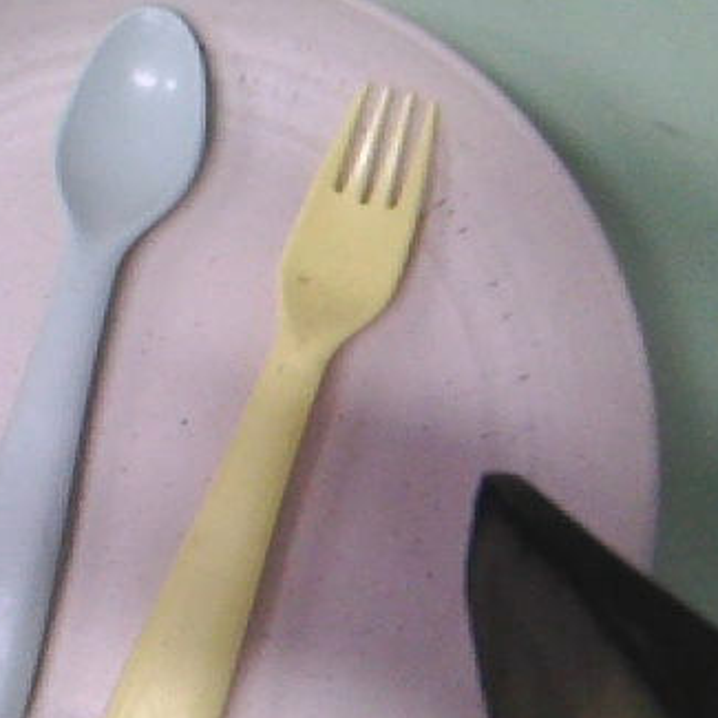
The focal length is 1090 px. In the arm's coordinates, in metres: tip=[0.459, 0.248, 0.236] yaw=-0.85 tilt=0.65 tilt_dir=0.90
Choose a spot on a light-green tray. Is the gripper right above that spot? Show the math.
Light-green tray: at (701, 20)
Going straight down, the gripper lands at: (304, 577)
Offset right in the image ~ 0.094 m
Offset up in the image ~ 0.119 m
Image right, in the arm's axes = (cos(yaw), sin(yaw)) = (cos(-0.85), sin(-0.85)) = (0.660, -0.751)
Image up, in the arm's axes = (-sin(yaw), cos(yaw)) = (0.751, 0.660)
Move = offset right * image right + offset up * image up = 0.094 * (0.660, -0.751) + 0.119 * (0.751, 0.660) = (0.151, 0.008) m
New position = tip + move = (0.459, 0.248) + (0.151, 0.008) = (0.610, 0.256) m
Length of the move = sqrt(0.151**2 + 0.008**2) = 0.151 m
Lined up (within 0.02 m)? 0.151 >= 0.02, so no
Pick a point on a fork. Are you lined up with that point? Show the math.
Fork: at (352, 237)
Going straight down, the gripper lands at: (304, 577)
Offset right in the image ~ 0.015 m
Offset up in the image ~ 0.071 m
Image right, in the arm's axes = (cos(yaw), sin(yaw)) = (cos(-0.85), sin(-0.85)) = (0.660, -0.751)
Image up, in the arm's axes = (-sin(yaw), cos(yaw)) = (0.751, 0.660)
Move = offset right * image right + offset up * image up = 0.015 * (0.660, -0.751) + 0.071 * (0.751, 0.660) = (0.063, 0.036) m
New position = tip + move = (0.459, 0.248) + (0.063, 0.036) = (0.522, 0.284) m
Length of the move = sqrt(0.063**2 + 0.036**2) = 0.073 m
Lined up (within 0.02 m)? 0.073 >= 0.02, so no
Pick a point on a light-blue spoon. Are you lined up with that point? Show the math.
Light-blue spoon: at (135, 120)
Going straight down, the gripper lands at: (304, 577)
Offset right in the image ~ -0.033 m
Offset up in the image ~ 0.099 m
Image right, in the arm's axes = (cos(yaw), sin(yaw)) = (cos(-0.85), sin(-0.85)) = (0.660, -0.751)
Image up, in the arm's axes = (-sin(yaw), cos(yaw)) = (0.751, 0.660)
Move = offset right * image right + offset up * image up = -0.033 * (0.660, -0.751) + 0.099 * (0.751, 0.660) = (0.053, 0.090) m
New position = tip + move = (0.459, 0.248) + (0.053, 0.090) = (0.512, 0.338) m
Length of the move = sqrt(0.053**2 + 0.090**2) = 0.104 m
Lined up (within 0.02 m)? 0.104 >= 0.02, so no
